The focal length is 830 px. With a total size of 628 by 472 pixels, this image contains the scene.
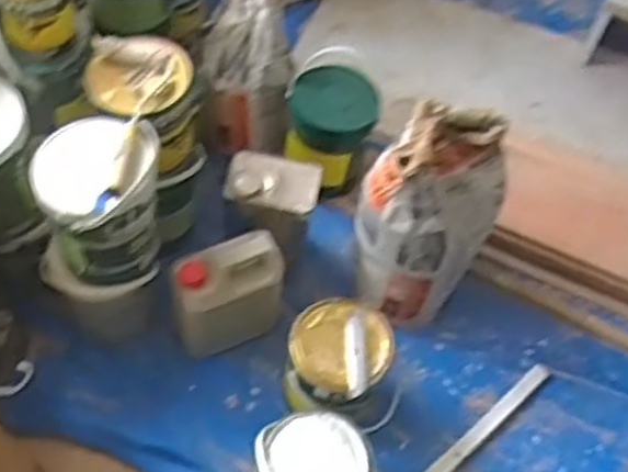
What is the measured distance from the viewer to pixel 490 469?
4.868ft

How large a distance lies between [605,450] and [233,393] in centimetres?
67.1

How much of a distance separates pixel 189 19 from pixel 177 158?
507 millimetres

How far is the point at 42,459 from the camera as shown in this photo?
130.7cm

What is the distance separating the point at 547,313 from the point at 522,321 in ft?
0.188

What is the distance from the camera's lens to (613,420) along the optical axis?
1534mm

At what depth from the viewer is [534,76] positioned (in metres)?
2.010

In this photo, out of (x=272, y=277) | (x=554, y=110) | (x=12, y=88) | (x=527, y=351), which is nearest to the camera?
(x=12, y=88)

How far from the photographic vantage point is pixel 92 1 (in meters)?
1.488

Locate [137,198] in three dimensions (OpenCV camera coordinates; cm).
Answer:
(-24.6, -5.3, 114.4)

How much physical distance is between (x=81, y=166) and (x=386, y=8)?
1166 mm

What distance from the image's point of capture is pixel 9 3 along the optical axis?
1.190 metres

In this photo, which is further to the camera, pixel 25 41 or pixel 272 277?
pixel 272 277

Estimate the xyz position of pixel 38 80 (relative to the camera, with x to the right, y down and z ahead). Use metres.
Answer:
(-0.439, -0.248, 1.303)

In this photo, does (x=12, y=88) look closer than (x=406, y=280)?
Yes

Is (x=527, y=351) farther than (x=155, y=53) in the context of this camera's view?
Yes

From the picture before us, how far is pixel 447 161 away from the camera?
55.21 inches

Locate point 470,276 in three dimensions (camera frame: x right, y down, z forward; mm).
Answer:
(298, 77, 1598)

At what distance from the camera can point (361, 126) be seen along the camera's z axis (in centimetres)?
165.0

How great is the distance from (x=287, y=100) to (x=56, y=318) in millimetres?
615

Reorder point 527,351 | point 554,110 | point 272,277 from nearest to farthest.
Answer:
point 272,277 → point 527,351 → point 554,110

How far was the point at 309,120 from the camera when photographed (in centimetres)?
165.4

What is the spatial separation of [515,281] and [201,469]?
2.287 feet
